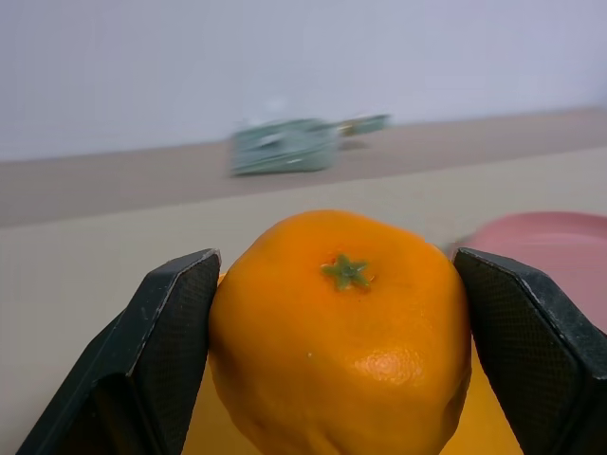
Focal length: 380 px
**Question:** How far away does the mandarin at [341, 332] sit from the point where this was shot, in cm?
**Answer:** 7.3 cm

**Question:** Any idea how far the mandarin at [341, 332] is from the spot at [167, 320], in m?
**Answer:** 0.033 m

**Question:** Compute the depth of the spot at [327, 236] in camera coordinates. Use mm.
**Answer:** 93 mm

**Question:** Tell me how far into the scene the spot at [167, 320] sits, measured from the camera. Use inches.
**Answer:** 2.6 in

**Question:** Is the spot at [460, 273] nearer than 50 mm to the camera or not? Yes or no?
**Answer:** no

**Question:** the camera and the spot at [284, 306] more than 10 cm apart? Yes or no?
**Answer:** no

